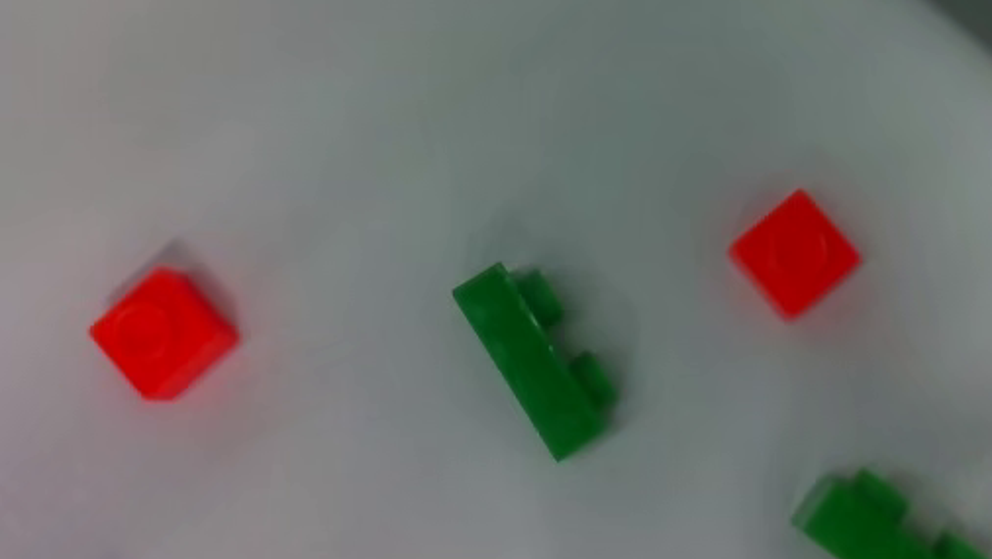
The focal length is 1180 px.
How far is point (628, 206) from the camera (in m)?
0.203
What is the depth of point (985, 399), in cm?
19.7
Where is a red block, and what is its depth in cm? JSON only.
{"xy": [163, 336], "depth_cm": 19.1}
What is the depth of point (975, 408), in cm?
19.7
